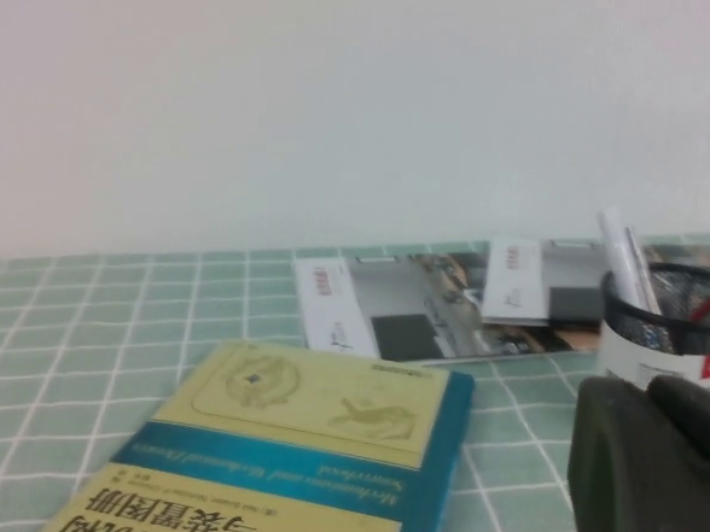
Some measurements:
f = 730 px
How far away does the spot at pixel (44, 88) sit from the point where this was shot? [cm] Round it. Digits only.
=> 70
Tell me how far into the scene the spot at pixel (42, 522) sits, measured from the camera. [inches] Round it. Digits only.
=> 17
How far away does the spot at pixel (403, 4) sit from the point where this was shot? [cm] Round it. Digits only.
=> 69
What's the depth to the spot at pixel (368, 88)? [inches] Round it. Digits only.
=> 28
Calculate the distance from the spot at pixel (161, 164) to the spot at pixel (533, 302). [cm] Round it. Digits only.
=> 39
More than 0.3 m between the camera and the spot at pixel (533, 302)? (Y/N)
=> Y.
